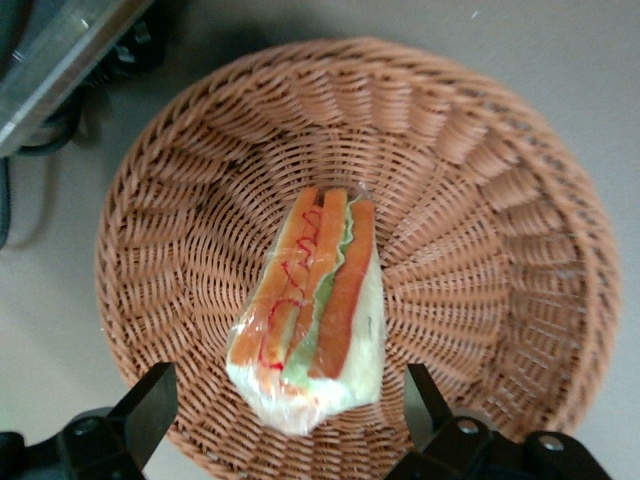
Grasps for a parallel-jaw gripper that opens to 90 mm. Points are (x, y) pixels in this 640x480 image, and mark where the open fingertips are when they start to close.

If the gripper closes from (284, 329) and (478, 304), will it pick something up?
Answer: No

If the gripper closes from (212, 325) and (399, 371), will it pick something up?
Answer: Yes

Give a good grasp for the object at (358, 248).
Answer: [[218, 320], [389, 352]]

